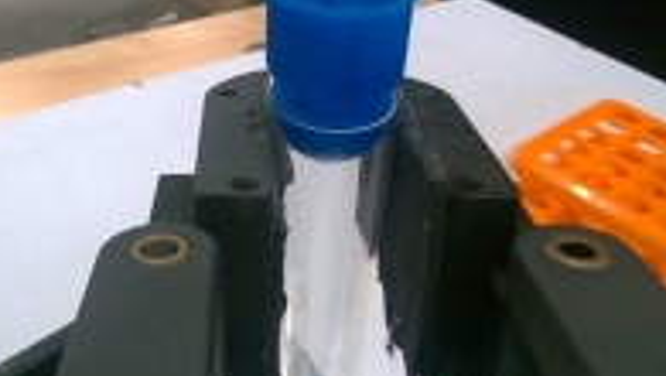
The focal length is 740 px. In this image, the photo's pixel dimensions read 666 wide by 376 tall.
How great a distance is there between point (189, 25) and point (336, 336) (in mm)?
563

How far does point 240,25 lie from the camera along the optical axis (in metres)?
0.650

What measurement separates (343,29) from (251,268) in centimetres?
2.9

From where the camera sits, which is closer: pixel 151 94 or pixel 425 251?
pixel 425 251

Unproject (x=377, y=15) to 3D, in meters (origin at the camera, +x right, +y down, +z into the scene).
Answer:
(0.005, -0.020, 0.086)

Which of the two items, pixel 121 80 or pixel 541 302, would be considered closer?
pixel 541 302

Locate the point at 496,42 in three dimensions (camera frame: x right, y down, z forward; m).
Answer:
(0.141, -0.128, 0.660)

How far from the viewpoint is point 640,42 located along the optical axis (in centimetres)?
127.1

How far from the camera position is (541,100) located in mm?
582

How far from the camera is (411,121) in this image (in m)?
0.099

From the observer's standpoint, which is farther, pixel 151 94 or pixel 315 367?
pixel 151 94

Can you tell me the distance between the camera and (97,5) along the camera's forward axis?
6.937ft

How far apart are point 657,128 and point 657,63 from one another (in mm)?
865

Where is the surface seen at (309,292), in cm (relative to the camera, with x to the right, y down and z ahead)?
(-0.4, 1.4, 10.3)

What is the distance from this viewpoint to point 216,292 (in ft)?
0.231

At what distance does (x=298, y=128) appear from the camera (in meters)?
0.095

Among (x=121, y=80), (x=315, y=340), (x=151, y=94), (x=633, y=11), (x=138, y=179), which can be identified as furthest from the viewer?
(x=633, y=11)

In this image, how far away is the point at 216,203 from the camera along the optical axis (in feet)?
0.266

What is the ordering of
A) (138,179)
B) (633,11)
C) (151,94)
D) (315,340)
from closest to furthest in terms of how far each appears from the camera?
(315,340)
(138,179)
(151,94)
(633,11)

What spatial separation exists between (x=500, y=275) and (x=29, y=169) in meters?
0.368

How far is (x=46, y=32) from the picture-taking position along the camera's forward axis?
1.922m

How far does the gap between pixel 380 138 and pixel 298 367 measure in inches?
1.38
